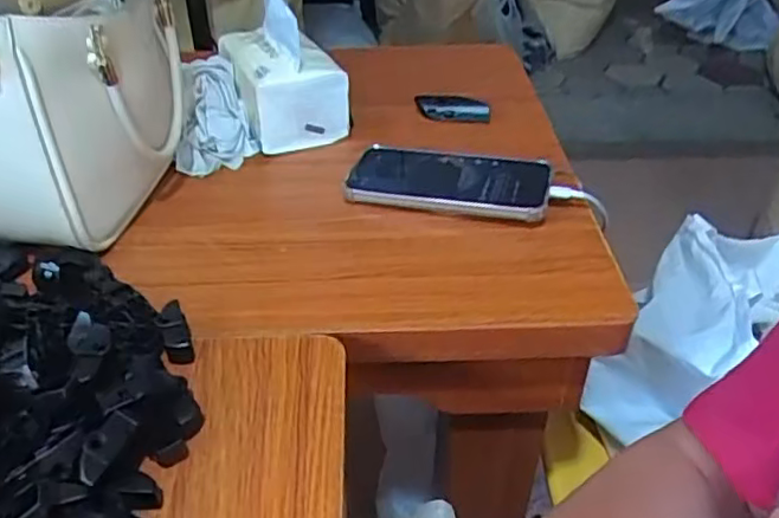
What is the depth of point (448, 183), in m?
0.598
